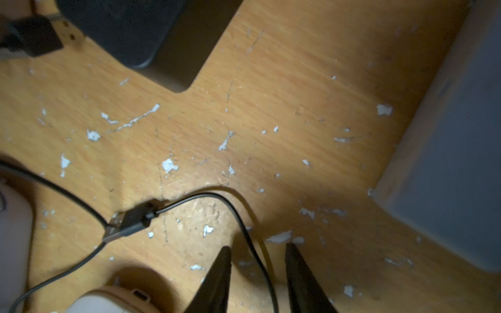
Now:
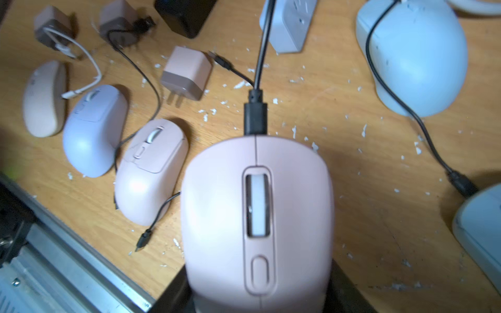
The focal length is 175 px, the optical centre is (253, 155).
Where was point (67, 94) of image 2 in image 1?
out of view
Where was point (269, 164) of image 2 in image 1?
out of view
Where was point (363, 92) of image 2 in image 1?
out of view
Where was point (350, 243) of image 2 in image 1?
out of view
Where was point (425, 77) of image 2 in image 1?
out of view
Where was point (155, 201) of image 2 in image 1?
out of view
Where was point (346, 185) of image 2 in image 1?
out of view
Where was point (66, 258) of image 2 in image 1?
out of view
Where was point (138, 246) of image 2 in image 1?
out of view
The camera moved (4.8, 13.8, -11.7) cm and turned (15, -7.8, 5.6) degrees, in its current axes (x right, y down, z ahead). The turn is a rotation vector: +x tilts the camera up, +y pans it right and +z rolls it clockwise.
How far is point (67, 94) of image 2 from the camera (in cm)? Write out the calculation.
In image 1: out of view, so can't triangulate
Estimated depth ≈ 24.9 cm
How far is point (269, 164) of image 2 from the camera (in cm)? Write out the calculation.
In image 1: out of view, so can't triangulate
Estimated depth ≈ 6.4 cm
